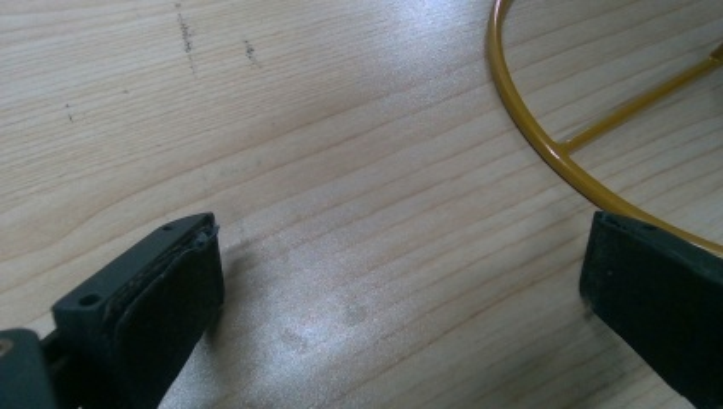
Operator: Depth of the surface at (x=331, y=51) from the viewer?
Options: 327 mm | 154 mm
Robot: 154 mm
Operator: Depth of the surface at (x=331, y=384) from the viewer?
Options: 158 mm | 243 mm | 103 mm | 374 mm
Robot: 103 mm
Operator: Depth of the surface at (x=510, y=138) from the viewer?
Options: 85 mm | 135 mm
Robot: 135 mm
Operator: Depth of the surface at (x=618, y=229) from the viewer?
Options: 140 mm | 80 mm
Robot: 80 mm
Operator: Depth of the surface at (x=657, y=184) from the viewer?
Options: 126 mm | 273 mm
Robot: 126 mm
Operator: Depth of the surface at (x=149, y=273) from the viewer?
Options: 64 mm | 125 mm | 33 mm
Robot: 64 mm
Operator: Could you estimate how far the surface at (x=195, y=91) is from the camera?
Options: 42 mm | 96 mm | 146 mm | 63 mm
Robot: 146 mm
